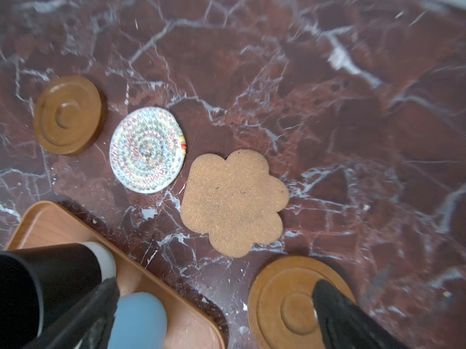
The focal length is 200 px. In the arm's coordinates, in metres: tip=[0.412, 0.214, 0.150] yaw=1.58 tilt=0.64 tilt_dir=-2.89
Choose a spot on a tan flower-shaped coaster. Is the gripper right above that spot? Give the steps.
Tan flower-shaped coaster: at (234, 198)
Where the gripper would land: (231, 240)
Error right in the picture: about 0.004 m
Error up in the picture: about 0.046 m
Picture right, in the arm's axes = (cos(yaw), sin(yaw)) = (cos(1.58), sin(1.58)) = (-0.009, 1.000)
Picture up, in the arm's axes = (-sin(yaw), cos(yaw)) = (-1.000, -0.009)
Move = error right * picture right + error up * picture up = 0.004 * (-0.009, 1.000) + 0.046 * (-1.000, -0.009) = (-0.046, 0.004) m
Target = tip + move = (0.412, 0.214) + (-0.046, 0.004) = (0.366, 0.218) m
Length of the move = sqrt((-0.046)^2 + 0.004^2) = 0.046 m
Lined up (within 0.02 m)? 0.046 >= 0.02, so no
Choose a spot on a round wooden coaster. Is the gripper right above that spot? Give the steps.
Round wooden coaster: at (69, 110)
Where the gripper would land: (231, 240)
Error right in the picture: about -0.228 m
Error up in the picture: about 0.166 m
Picture right, in the arm's axes = (cos(yaw), sin(yaw)) = (cos(1.58), sin(1.58)) = (-0.009, 1.000)
Picture up, in the arm's axes = (-sin(yaw), cos(yaw)) = (-1.000, -0.009)
Move = error right * picture right + error up * picture up = -0.228 * (-0.009, 1.000) + 0.166 * (-1.000, -0.009) = (-0.164, -0.229) m
Target = tip + move = (0.412, 0.214) + (-0.164, -0.229) = (0.248, -0.015) m
Length of the move = sqrt((-0.164)^2 + (-0.229)^2) = 0.282 m
Lined up (within 0.02 m)? 0.282 >= 0.02, so no
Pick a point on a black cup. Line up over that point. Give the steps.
Black cup: at (20, 287)
Where the gripper would land: (231, 240)
Error right in the picture: about -0.214 m
Error up in the picture: about -0.040 m
Picture right, in the arm's axes = (cos(yaw), sin(yaw)) = (cos(1.58), sin(1.58)) = (-0.009, 1.000)
Picture up, in the arm's axes = (-sin(yaw), cos(yaw)) = (-1.000, -0.009)
Move = error right * picture right + error up * picture up = -0.214 * (-0.009, 1.000) + (-0.040) * (-1.000, -0.009) = (0.042, -0.214) m
Target = tip + move = (0.412, 0.214) + (0.042, -0.214) = (0.454, 0.000) m
Length of the move = sqrt(0.042^2 + (-0.214)^2) = 0.218 m
Already lined up (within 0.02 m)? 0.218 >= 0.02, so no
